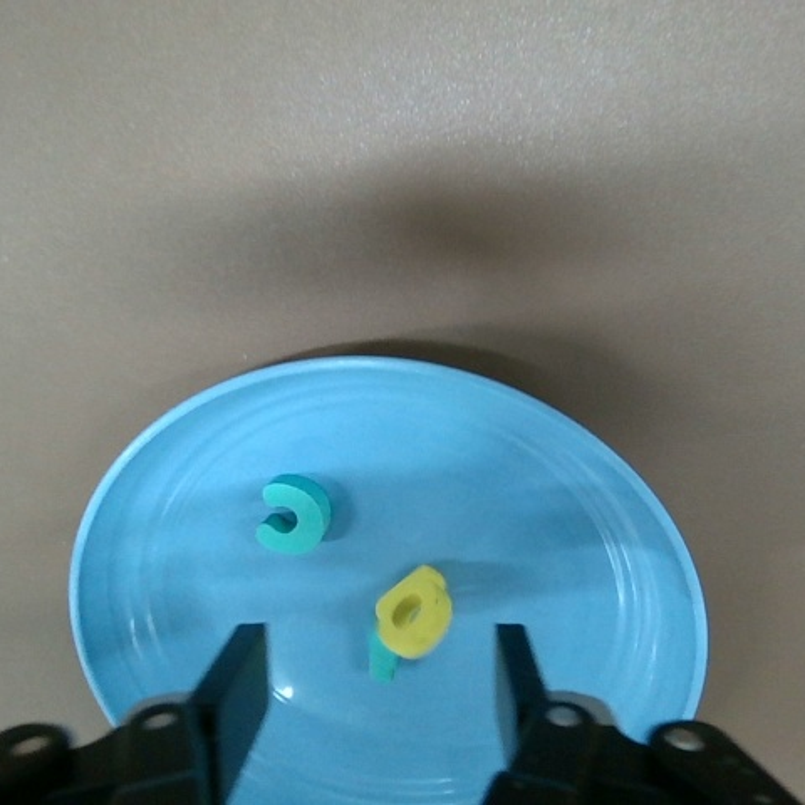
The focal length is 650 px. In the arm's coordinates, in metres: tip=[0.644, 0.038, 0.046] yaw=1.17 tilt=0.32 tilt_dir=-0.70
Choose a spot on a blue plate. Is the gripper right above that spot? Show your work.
Blue plate: pixel (446, 470)
Going straight down, the gripper lands at: (402, 548)
Error right in the image: about 0.014 m
Error up in the image: about 0.029 m
Image right, in the arm's axes = (cos(yaw), sin(yaw)) = (cos(1.17), sin(1.17)) = (0.390, 0.921)
Image up, in the arm's axes = (-sin(yaw), cos(yaw)) = (-0.921, 0.390)
Move = error right * image right + error up * image up = 0.014 * (0.390, 0.921) + 0.029 * (-0.921, 0.390) = (-0.021, 0.024) m
Goal = tip + move = (0.644, 0.038) + (-0.021, 0.024) = (0.623, 0.062) m
Distance to move = sqrt((-0.021)^2 + 0.024^2) = 0.032 m
Lined up (within 0.02 m)? 0.032 >= 0.02, so no
